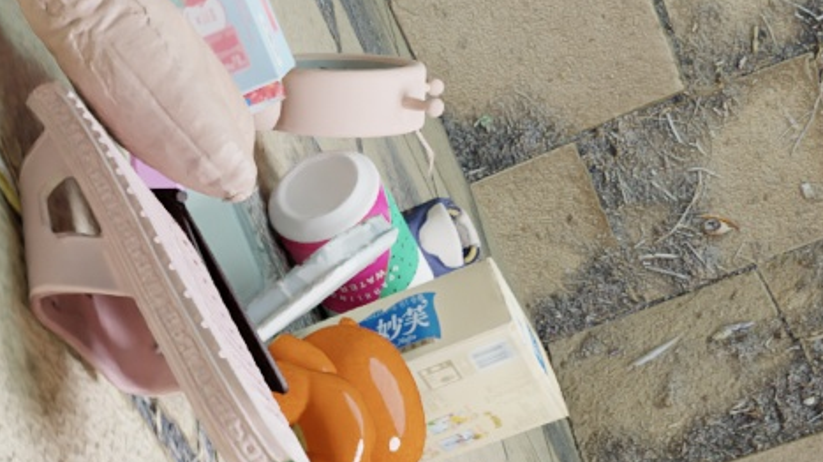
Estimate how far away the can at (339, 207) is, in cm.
124.9
